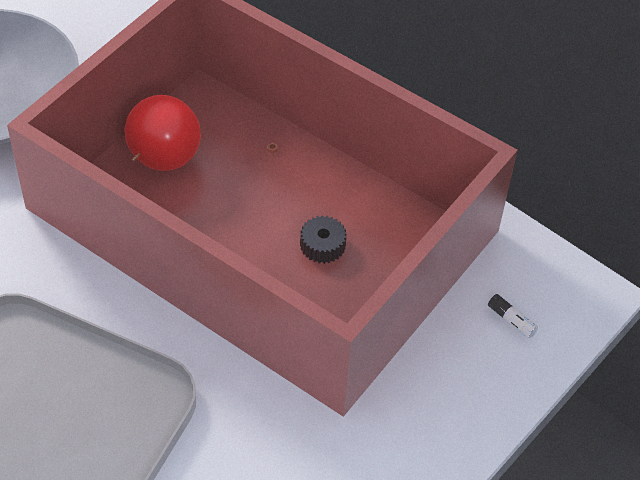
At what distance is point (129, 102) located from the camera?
1.321 metres

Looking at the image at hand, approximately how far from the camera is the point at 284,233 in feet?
4.180

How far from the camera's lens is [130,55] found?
127.8cm

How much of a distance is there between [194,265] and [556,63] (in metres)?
0.673

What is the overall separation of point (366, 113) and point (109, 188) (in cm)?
27.1

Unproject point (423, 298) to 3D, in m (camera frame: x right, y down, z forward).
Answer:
(0.092, 0.052, 1.181)

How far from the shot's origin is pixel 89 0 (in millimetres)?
1465

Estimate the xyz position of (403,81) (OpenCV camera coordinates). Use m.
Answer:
(0.117, -0.223, 1.860)

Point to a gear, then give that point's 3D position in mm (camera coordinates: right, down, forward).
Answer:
(323, 239), at (3, 0, 1248)

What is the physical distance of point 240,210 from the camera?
1289 millimetres

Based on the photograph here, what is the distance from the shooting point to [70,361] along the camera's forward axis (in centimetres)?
117.8

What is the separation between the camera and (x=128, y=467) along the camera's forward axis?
3.665ft

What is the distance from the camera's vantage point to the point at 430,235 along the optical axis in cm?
113.1

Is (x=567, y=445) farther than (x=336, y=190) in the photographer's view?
Yes

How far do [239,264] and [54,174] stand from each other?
21.1 centimetres

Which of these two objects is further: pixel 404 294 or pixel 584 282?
pixel 584 282

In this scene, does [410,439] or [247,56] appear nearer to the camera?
[410,439]

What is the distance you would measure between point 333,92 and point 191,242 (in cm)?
25.2
